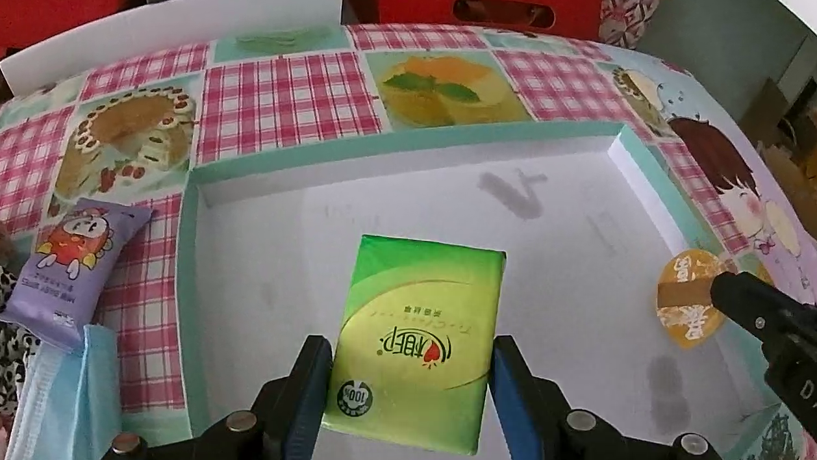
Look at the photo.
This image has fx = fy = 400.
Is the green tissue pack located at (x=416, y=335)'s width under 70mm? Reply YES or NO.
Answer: YES.
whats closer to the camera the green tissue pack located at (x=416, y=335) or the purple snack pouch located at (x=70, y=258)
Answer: The green tissue pack is nearer the lens.
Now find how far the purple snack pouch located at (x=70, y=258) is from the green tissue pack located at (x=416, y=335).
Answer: I get 17cm.
